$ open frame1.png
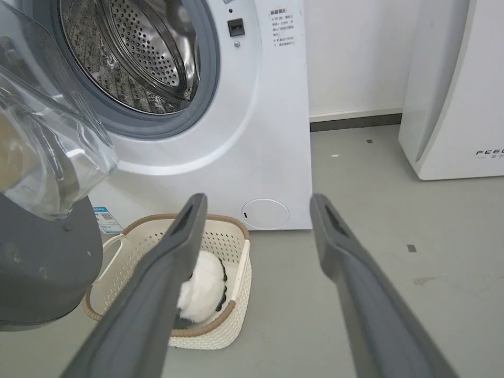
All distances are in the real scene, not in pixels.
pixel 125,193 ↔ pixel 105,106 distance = 202 mm
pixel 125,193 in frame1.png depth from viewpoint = 620 mm
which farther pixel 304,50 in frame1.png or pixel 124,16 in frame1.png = pixel 124,16 in frame1.png
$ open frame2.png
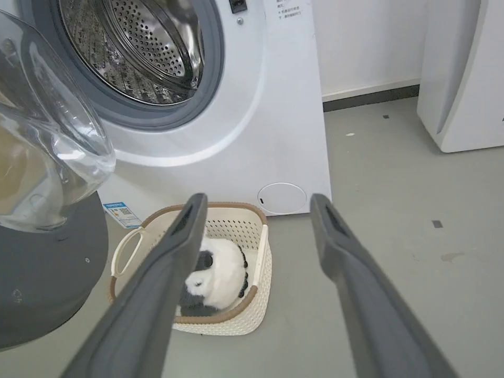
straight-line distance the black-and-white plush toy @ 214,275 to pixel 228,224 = 153 mm
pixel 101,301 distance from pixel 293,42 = 717 mm
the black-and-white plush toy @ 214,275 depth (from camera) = 454 mm
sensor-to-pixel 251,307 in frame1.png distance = 549 mm
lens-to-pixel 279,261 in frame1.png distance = 622 mm
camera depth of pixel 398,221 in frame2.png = 583 mm
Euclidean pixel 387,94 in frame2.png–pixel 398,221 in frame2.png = 536 mm
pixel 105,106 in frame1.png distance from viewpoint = 539 mm
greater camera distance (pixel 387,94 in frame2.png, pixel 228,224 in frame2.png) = pixel 387,94 in frame2.png
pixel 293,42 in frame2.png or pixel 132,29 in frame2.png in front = pixel 293,42 in frame2.png
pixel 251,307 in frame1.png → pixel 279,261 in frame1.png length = 126 mm
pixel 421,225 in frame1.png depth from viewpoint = 620 mm
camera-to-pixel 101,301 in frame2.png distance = 642 mm
